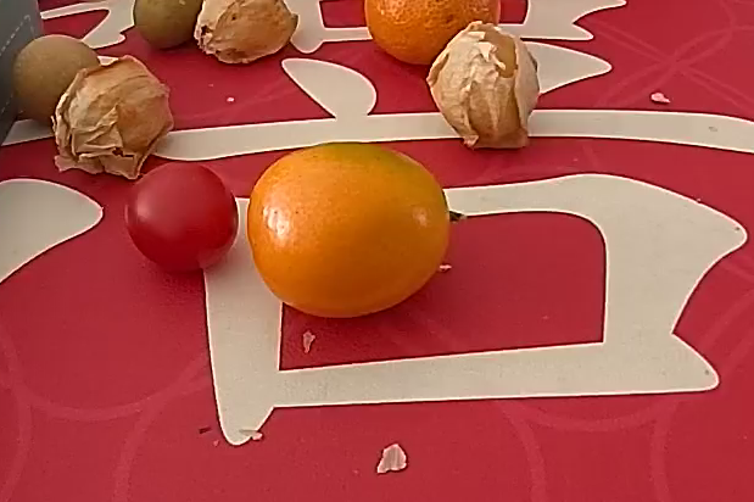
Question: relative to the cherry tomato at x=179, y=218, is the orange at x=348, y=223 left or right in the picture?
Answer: right

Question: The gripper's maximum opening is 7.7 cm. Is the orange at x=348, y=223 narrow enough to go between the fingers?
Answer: yes

